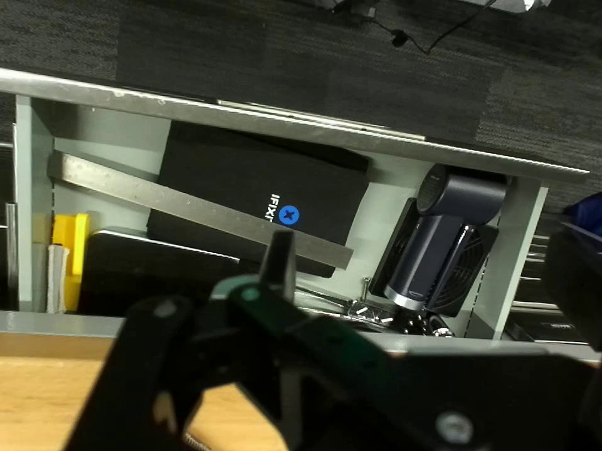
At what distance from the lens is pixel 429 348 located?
0.50 m

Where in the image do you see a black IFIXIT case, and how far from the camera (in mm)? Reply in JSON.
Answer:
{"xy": [249, 169], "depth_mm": 478}

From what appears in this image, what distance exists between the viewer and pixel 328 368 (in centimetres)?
8.2

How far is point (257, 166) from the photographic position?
18.81 inches

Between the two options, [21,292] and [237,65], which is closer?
[21,292]

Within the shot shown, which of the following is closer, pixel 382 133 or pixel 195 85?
pixel 382 133

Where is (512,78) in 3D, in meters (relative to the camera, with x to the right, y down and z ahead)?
(0.658, -0.458, 1.384)

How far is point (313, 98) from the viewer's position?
134.4 cm

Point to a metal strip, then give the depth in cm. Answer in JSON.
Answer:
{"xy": [199, 211], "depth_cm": 48.6}

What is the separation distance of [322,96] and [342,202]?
2.999 feet

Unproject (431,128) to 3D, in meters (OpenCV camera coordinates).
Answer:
(0.407, -0.301, 1.402)

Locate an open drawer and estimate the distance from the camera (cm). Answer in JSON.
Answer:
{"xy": [511, 264], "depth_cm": 56.3}

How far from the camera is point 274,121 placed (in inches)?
17.18

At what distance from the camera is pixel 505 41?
1.35 meters

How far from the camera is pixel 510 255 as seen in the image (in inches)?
22.24

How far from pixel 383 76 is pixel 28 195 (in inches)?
43.78

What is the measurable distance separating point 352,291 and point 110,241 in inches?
11.23

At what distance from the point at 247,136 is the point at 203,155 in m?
0.05

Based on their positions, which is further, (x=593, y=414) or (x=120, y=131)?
(x=120, y=131)

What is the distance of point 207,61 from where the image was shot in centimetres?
129.2
